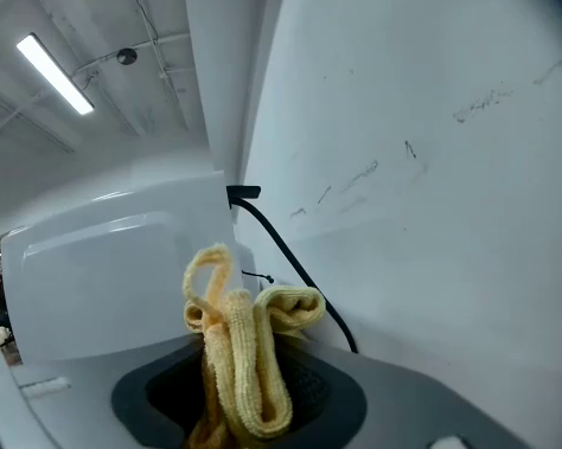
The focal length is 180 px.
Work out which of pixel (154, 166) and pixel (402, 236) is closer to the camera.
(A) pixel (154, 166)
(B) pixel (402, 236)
(B)
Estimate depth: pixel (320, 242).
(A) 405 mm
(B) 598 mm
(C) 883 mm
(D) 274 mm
(D)
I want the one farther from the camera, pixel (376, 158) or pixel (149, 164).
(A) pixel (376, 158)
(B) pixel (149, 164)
(B)
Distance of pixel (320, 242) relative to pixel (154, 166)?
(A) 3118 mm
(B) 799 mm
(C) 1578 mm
(A)
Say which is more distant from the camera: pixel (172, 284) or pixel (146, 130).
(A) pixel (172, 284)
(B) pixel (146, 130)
(B)
